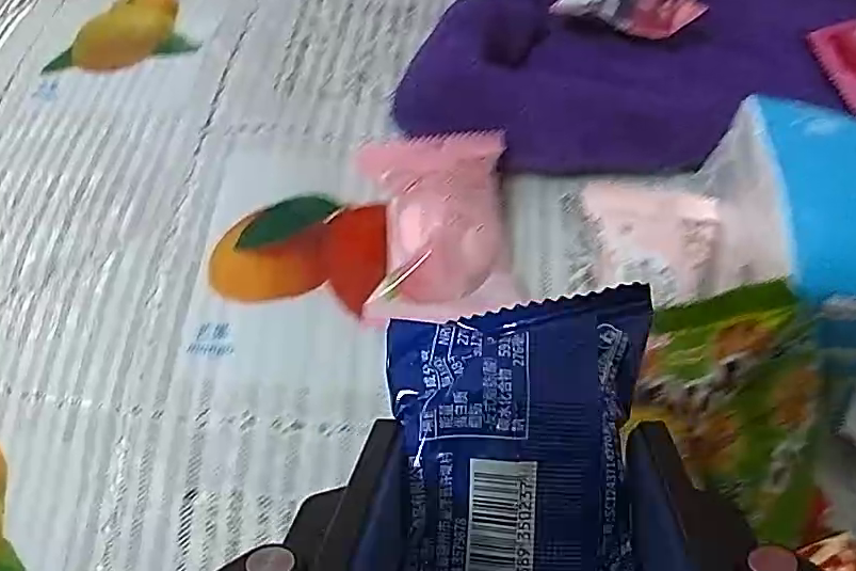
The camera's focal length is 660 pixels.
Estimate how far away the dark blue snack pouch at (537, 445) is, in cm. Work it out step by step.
True span ≈ 3.7 cm
Edge pixels: (404, 445), (620, 445)
Apparent span = 620 - 404 = 216 px
Distance from the camera = focal length * true span / apparent span = 660 * 3.7 / 216 = 11.3 cm
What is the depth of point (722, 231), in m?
0.236
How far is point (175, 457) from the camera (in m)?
0.176
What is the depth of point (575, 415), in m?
0.110
